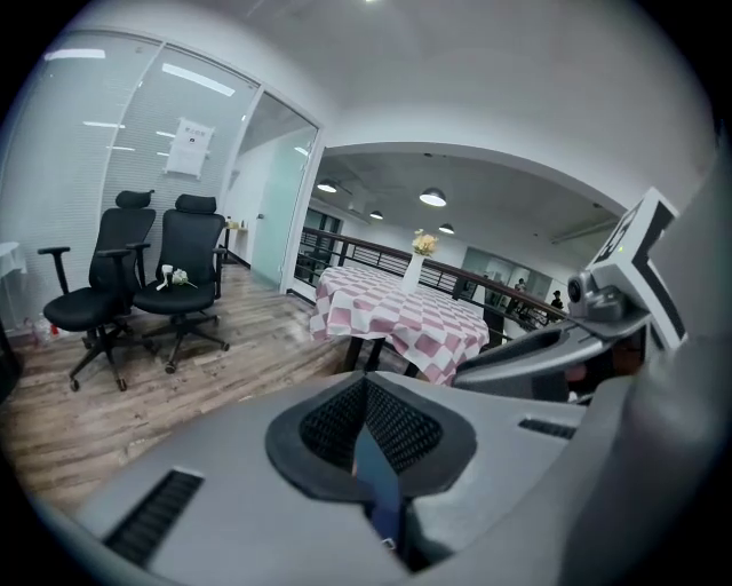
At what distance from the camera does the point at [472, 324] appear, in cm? That's 76.2 centimeters.
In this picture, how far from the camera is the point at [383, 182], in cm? The depth is 533.6 centimeters.
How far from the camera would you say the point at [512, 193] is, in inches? That's 131.8 inches.
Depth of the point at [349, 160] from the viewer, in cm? That's 450.0 centimeters.
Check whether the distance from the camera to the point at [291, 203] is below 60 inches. no
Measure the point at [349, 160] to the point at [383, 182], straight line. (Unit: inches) Around 55.7 inches.
